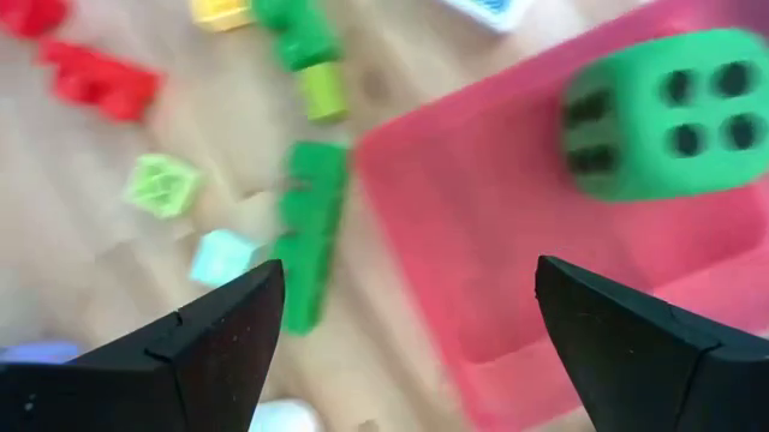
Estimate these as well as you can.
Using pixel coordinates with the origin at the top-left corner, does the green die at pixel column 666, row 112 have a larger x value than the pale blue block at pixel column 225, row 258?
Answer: yes
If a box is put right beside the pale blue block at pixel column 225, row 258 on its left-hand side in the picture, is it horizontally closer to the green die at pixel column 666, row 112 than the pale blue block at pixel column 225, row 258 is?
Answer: no
